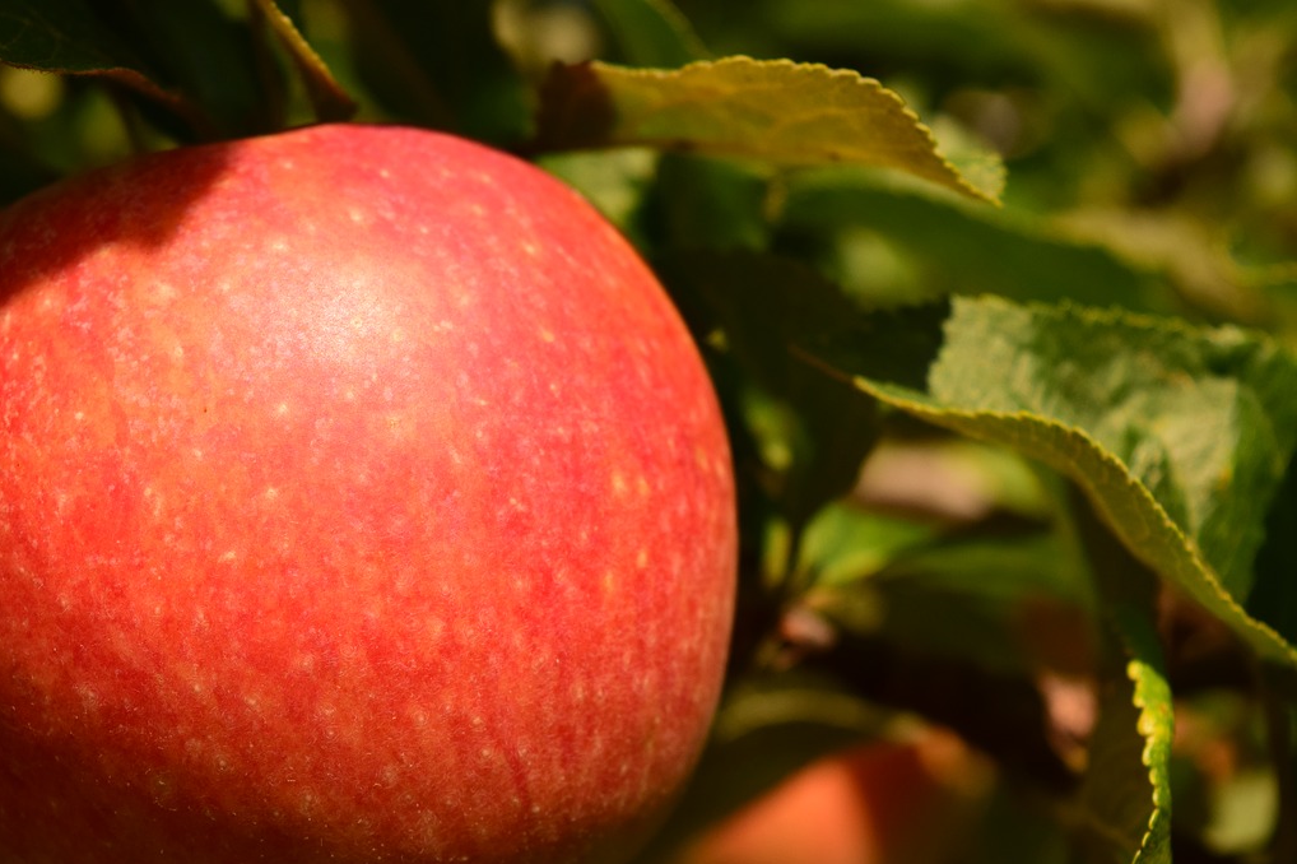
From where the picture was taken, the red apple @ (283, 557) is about 20 cm away.
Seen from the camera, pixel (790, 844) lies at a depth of 38 cm.
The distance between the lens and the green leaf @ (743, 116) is 23 cm.
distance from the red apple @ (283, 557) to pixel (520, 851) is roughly 4 cm
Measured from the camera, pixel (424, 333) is 21 cm away.
